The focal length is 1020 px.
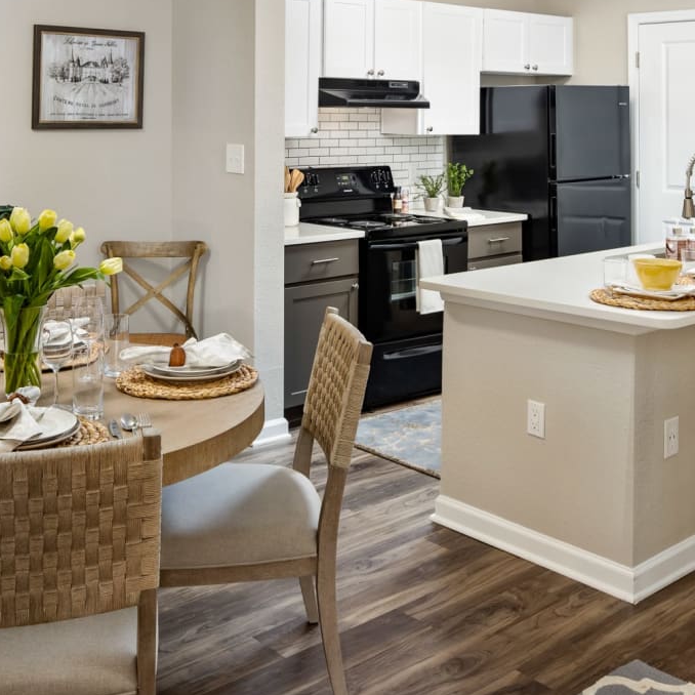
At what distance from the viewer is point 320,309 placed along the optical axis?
4.90m

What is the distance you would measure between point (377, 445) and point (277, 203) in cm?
116

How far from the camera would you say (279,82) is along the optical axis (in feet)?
14.4

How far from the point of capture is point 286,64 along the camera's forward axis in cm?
482

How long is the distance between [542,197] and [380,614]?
11.1ft

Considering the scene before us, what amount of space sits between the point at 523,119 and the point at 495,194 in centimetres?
48

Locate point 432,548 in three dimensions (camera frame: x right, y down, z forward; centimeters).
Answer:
(28, 68, 349)

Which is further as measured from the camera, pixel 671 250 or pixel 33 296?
pixel 671 250

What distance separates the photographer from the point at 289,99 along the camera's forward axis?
4.88m

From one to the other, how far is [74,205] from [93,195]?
4.2 inches

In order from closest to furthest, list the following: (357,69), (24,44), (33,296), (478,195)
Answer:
(33,296) < (24,44) < (357,69) < (478,195)

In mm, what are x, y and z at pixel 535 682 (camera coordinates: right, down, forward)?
(479, 853, 2687)

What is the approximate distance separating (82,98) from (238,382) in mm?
2420

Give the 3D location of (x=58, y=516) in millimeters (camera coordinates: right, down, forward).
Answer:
(-485, 283, 1714)

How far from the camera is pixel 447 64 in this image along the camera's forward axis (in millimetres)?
5664

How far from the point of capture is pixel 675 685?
268 cm

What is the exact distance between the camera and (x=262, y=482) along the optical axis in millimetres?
2646

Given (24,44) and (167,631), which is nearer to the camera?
(167,631)

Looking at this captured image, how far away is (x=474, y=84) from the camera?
19.2ft

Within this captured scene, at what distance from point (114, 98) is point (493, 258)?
7.66ft

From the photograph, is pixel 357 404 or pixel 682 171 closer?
pixel 357 404

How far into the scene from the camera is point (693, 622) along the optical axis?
3.02 m

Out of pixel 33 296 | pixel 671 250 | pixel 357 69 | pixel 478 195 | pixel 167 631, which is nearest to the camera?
pixel 33 296
